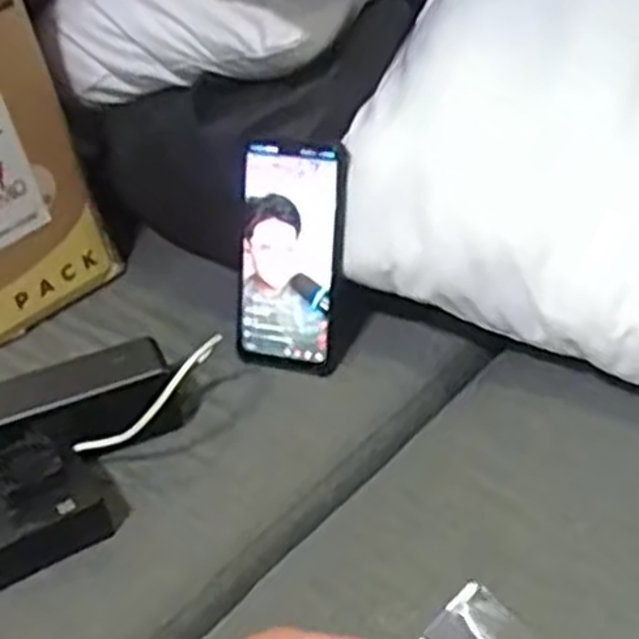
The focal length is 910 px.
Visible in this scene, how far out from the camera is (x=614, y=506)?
53.6 centimetres

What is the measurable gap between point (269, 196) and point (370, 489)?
0.22 metres

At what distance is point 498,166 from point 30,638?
0.41m

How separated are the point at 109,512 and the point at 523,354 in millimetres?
311

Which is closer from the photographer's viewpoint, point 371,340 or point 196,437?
point 196,437

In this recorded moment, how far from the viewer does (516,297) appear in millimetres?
608

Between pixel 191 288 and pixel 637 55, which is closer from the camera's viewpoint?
pixel 637 55

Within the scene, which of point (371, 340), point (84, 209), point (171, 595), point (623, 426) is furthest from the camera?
point (84, 209)

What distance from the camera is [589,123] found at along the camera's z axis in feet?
1.89

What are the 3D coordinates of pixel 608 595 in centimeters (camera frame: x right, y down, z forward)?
(15.6, 14.9, 48.7)

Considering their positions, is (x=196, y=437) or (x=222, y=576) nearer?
(x=222, y=576)

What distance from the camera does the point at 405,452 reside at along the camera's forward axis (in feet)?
2.04

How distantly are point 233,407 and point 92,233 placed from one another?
9.21 inches

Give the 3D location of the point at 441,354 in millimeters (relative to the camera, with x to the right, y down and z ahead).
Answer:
(94, 27, 706)

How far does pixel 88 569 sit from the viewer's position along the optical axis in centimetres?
55.3

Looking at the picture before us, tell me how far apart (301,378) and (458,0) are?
29.6 cm

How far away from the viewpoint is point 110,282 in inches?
31.98

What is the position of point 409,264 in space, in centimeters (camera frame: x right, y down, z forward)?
(6.3, -3.8, 63.8)

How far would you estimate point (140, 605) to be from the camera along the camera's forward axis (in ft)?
1.77

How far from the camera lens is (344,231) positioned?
0.65 m

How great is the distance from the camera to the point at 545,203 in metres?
0.58

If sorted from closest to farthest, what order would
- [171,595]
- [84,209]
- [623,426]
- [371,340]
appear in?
[171,595]
[623,426]
[371,340]
[84,209]

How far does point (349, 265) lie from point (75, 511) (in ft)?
0.83
